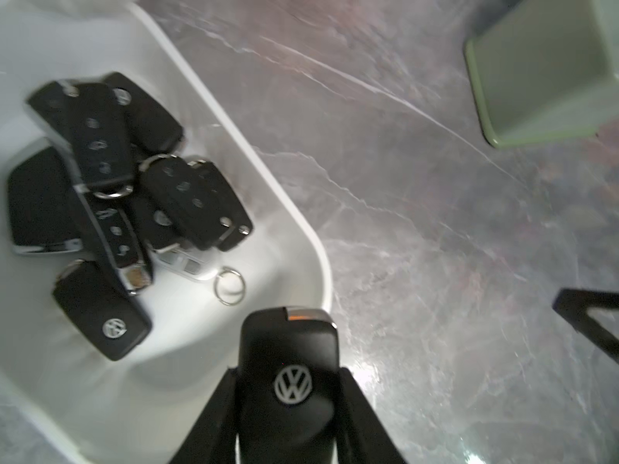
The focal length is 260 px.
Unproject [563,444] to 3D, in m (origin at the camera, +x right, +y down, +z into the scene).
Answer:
(0.267, 0.210, 0.293)

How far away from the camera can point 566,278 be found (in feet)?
1.07

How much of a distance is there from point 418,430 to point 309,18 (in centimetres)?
38.0

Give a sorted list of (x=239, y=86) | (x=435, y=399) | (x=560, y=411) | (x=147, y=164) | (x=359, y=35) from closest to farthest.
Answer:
(x=147, y=164) → (x=239, y=86) → (x=435, y=399) → (x=359, y=35) → (x=560, y=411)

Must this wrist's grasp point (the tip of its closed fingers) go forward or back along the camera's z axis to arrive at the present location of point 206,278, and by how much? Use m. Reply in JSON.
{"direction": "forward", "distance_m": 0.104}

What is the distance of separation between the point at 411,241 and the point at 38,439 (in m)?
0.32

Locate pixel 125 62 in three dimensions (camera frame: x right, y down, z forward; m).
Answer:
(-0.139, -0.121, 0.187)

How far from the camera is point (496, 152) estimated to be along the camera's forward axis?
31.7cm

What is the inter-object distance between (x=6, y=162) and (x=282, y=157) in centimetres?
19.9

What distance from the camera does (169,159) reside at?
0.16m

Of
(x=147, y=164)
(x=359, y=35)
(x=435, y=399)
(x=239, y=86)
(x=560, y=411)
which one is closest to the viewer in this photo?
(x=147, y=164)

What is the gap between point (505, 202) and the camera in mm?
311

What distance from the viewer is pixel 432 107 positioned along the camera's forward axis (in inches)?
11.58

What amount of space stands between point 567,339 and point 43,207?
1.663ft

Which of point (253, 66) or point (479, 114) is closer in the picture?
point (253, 66)

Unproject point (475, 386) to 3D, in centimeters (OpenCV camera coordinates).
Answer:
(16.2, 14.2, 26.7)

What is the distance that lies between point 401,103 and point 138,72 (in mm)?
247

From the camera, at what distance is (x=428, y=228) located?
0.27 metres

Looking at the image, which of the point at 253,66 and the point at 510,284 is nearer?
the point at 253,66

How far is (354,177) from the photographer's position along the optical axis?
0.25 m

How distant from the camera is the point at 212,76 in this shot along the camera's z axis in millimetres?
221

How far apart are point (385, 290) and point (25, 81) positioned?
0.31 m

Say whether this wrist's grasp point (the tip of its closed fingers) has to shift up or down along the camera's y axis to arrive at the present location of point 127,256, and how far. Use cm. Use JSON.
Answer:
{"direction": "up", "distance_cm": 3.6}

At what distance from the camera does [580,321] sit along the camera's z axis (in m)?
0.16

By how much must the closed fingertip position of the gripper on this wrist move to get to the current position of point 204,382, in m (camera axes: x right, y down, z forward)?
(-0.072, 0.056, 0.095)

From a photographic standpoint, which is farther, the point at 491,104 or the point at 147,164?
the point at 491,104

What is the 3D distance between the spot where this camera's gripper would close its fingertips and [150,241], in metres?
0.13
